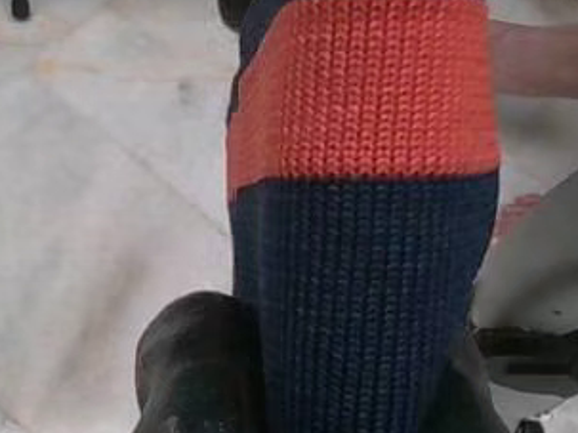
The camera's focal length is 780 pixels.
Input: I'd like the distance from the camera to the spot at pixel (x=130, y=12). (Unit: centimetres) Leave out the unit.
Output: 103.0
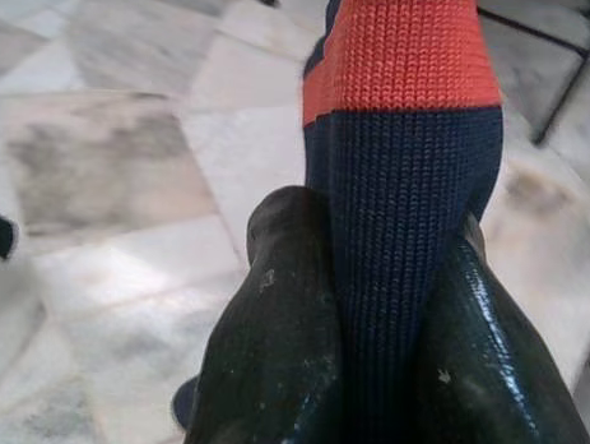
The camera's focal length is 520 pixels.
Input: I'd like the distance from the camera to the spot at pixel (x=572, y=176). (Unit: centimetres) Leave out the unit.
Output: 91.8
